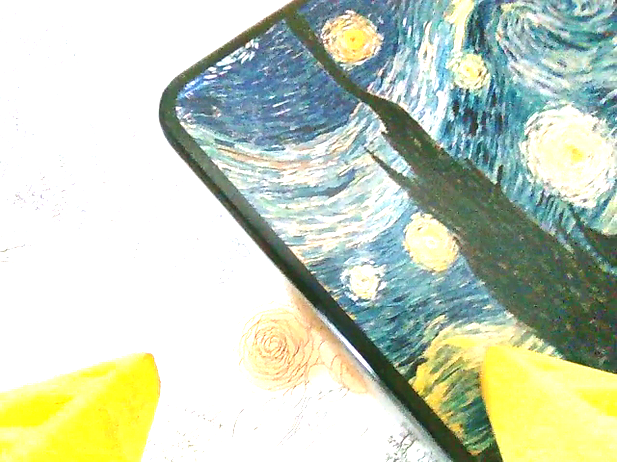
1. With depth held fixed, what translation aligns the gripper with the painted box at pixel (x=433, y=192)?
Right 3.2 cm and up 3.7 cm
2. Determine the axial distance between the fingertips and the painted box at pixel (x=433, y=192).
2.8 cm
